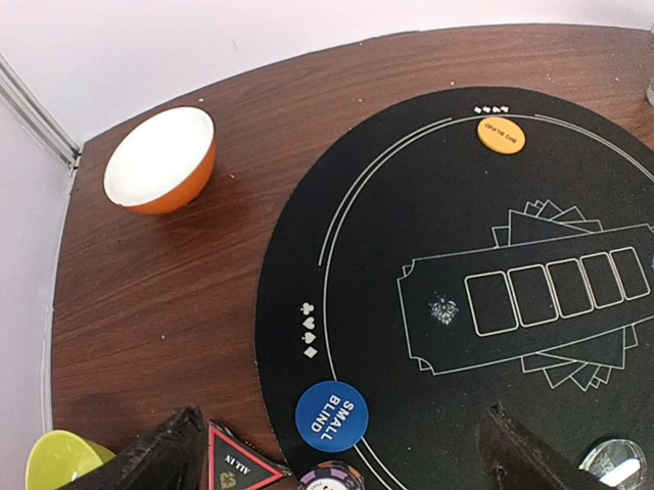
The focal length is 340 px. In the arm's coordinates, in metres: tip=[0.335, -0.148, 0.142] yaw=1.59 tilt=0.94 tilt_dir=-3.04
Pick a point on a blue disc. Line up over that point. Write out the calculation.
Blue disc: at (332, 415)
Where the gripper would land: (363, 428)
Gap right in the image: about -0.020 m
Gap up in the image: about 0.008 m
Image right, in the arm's axes = (cos(yaw), sin(yaw)) = (cos(1.59), sin(1.59)) = (-0.019, 1.000)
Image up, in the arm's axes = (-sin(yaw), cos(yaw)) = (-1.000, -0.019)
Move = gap right * image right + gap up * image up = -0.020 * (-0.019, 1.000) + 0.008 * (-1.000, -0.019) = (-0.008, -0.020) m
Goal = tip + move = (0.335, -0.148) + (-0.008, -0.020) = (0.327, -0.168) m
Distance to move = sqrt((-0.008)^2 + (-0.020)^2) = 0.022 m
Lined up before moving (within 0.02 m)? 0.022 >= 0.02, so no
